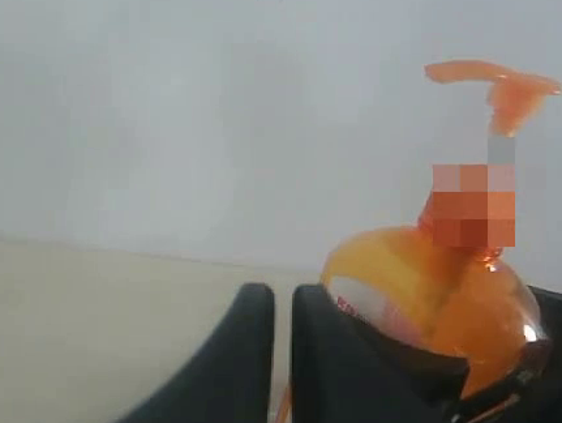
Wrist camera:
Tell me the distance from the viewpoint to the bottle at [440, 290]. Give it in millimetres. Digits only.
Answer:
249
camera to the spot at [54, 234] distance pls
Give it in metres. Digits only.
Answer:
0.614
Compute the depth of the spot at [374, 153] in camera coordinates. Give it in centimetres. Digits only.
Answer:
64.6
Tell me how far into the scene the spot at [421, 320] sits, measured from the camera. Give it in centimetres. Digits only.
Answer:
24.3
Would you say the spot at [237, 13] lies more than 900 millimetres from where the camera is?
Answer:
no
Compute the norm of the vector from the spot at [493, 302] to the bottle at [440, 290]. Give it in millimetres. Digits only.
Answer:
20
